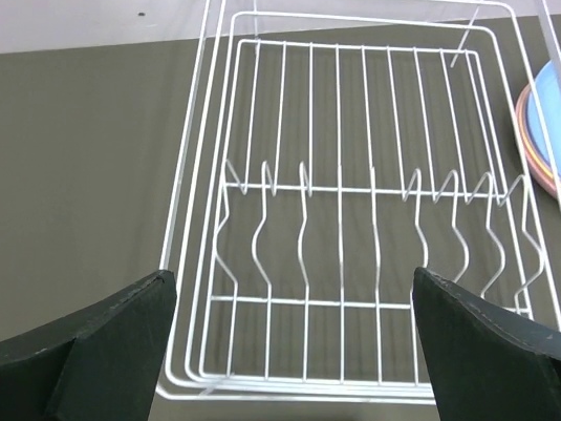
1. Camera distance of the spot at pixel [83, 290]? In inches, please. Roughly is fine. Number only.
14
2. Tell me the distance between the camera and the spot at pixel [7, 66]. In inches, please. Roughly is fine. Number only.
19
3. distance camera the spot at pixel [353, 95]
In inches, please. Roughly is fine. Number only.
18
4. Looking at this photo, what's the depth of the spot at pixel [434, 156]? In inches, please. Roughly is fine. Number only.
17
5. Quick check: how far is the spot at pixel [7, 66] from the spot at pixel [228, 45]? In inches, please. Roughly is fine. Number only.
10
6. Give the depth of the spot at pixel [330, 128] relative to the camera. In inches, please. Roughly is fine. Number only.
17
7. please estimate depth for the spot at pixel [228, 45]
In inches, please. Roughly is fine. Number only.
19
